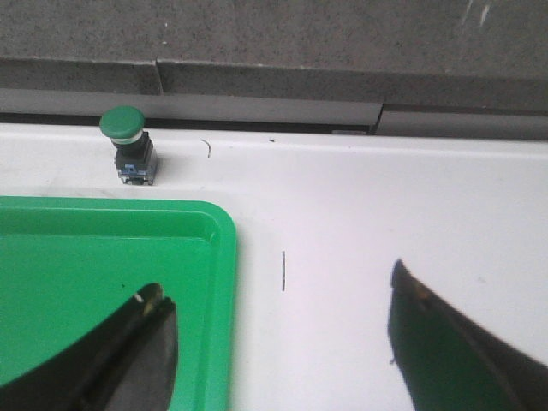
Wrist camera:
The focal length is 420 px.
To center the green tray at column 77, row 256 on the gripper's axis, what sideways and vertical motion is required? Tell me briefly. It's 17.4 centimetres to the left and 10.9 centimetres down.
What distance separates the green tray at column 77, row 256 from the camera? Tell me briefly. About 37.0 centimetres.
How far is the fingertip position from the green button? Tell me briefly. It's 29.9 centimetres.
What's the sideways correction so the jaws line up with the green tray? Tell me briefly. Approximately 17.4 centimetres to the left.
